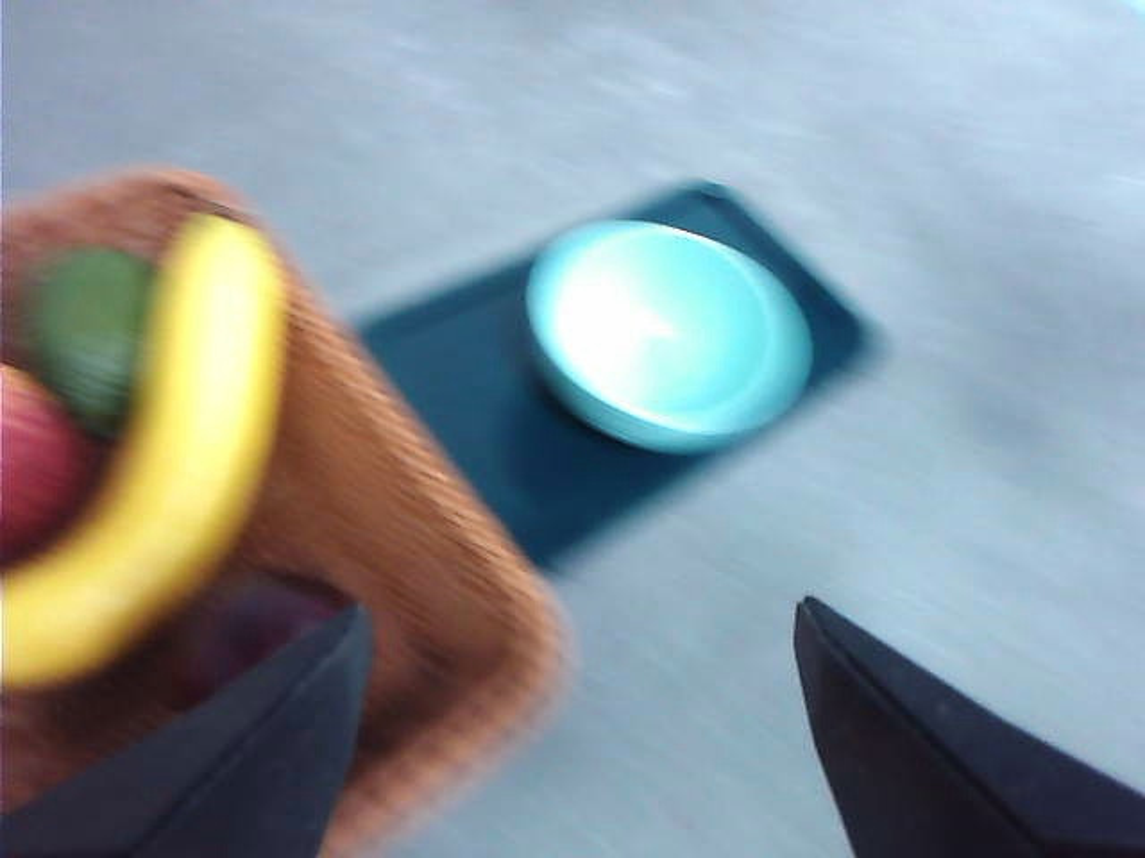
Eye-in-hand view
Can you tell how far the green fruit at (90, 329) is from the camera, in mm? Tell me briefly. The z-distance from the camera to the green fruit at (90, 329) is 309 millimeters.
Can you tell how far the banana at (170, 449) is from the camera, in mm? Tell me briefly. The z-distance from the camera to the banana at (170, 449) is 295 millimeters.
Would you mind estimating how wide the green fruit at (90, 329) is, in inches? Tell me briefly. The green fruit at (90, 329) has a width of 1.7 inches.
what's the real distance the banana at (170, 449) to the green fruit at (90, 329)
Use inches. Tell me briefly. From the banana at (170, 449) to the green fruit at (90, 329) it is 2.4 inches.
